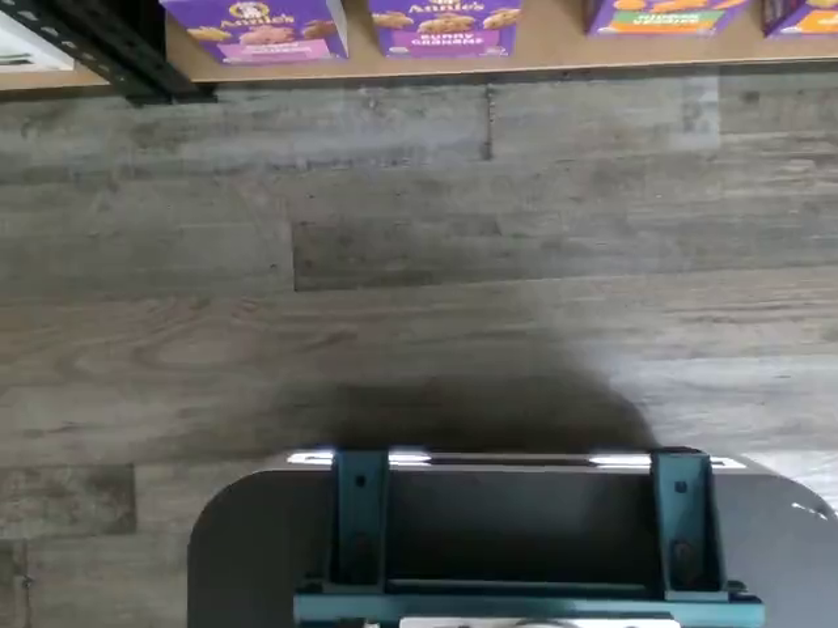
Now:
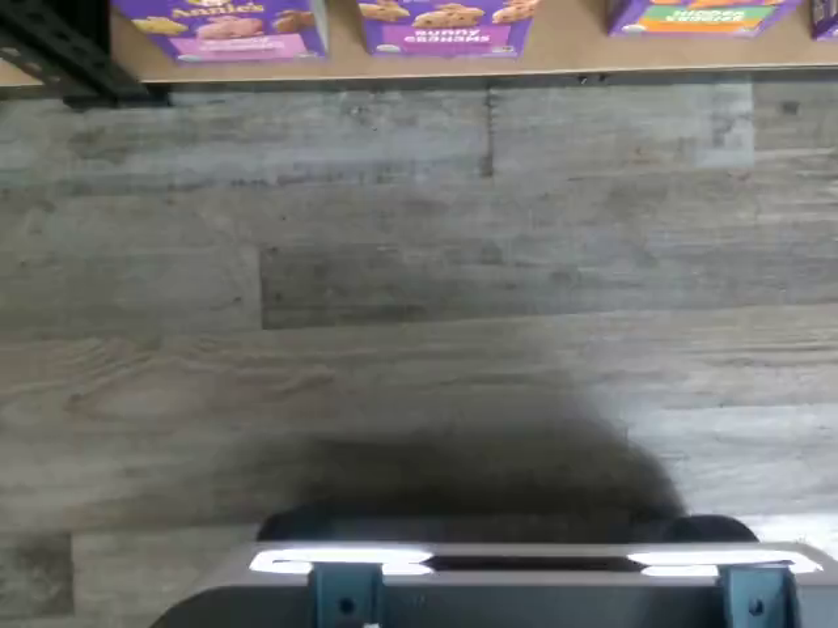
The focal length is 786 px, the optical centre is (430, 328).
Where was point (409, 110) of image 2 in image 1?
[418, 103]
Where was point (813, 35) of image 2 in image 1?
[765, 34]
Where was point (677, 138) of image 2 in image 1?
[652, 124]
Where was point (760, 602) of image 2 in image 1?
[684, 483]
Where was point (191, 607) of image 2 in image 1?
[241, 487]
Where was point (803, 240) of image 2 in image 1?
[764, 212]
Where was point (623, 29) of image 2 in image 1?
[599, 31]
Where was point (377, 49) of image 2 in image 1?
[390, 51]
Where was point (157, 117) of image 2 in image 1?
[205, 111]
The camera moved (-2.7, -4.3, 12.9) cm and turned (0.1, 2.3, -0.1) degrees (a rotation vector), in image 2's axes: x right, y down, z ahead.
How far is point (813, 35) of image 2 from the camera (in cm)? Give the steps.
Same point in image 1: (765, 34)
Lens distortion: small
Without the rotation = (765, 34) rotated by (-0.1, -2.3, 0.1) degrees = (729, 41)
Disparity in x = 729 − 813 = -84 px
Pixels from centre = 729 − 430 = 299 px
Depth = (focal length × move right − pixels from centre × move ahead) ÷ disparity = (786 × (-2.7) − 299 × 12.9) ÷ (-84) = (-2122.2 − 3857.1) ÷ (-84) = -5979.3 ÷ (-84) = 71.2 cm
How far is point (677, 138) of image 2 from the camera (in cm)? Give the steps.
Same point in image 1: (652, 124)
Lens distortion: small
Without the rotation = (652, 124) rotated by (-0.1, -2.3, 0.1) degrees = (619, 128)
Disparity in x = 619 − 677 = -58 px
Pixels from centre = 619 − 430 = 189 px
Depth = (focal length × move right − pixels from centre × move ahead) ÷ disparity = (786 × (-2.7) − 189 × 12.9) ÷ (-58) = (-2122.2 − 2438.1) ÷ (-58) = -4560.3 ÷ (-58) = 78.6 cm
